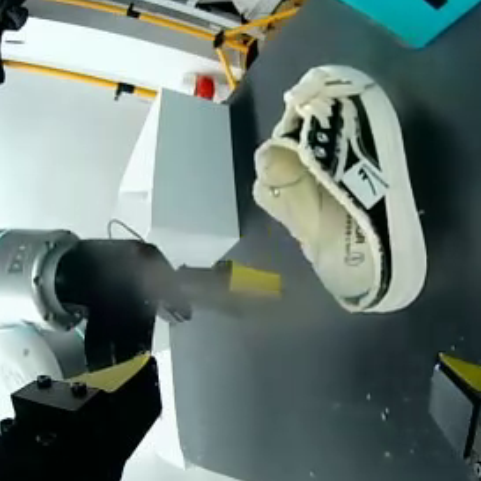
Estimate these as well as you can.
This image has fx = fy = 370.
From where the picture was taken, the sneaker at x=333, y=175 is about 278mm away.
The physical width of the sneaker at x=333, y=175 comes out to 122mm.
